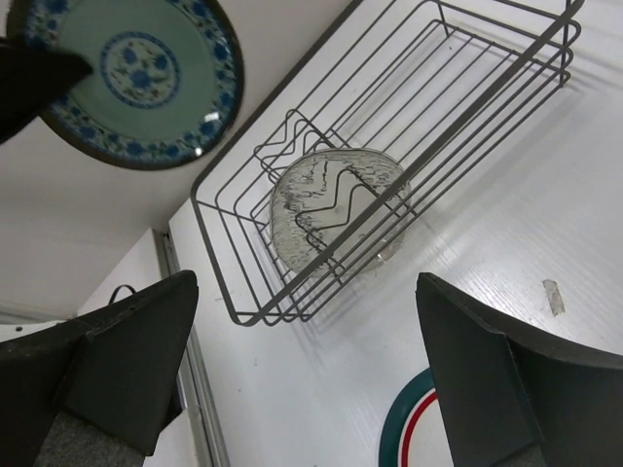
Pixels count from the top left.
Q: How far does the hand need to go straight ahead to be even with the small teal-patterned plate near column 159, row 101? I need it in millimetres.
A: 175mm in the pointing direction.
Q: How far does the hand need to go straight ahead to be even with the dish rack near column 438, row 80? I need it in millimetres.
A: 366mm in the pointing direction.
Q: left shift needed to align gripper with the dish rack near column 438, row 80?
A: No
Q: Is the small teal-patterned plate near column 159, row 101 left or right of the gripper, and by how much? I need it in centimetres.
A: Something like 11.6cm left.
